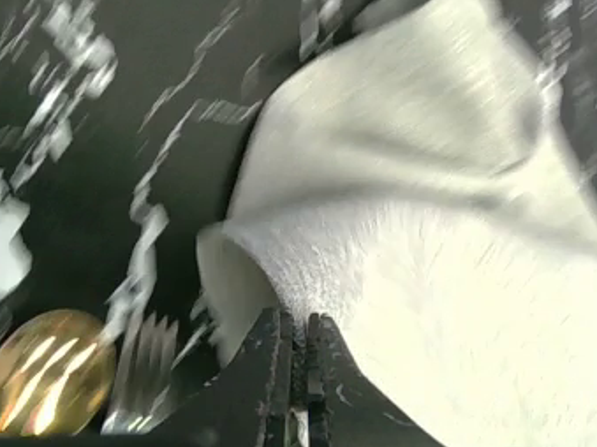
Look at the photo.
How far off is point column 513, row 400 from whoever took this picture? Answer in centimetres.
38.5 cm

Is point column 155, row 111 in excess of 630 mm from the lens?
No

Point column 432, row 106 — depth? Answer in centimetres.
33.6 cm

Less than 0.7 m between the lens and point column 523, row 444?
Yes

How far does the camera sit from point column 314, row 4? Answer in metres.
0.331 m

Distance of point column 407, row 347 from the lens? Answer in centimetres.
32.1 cm

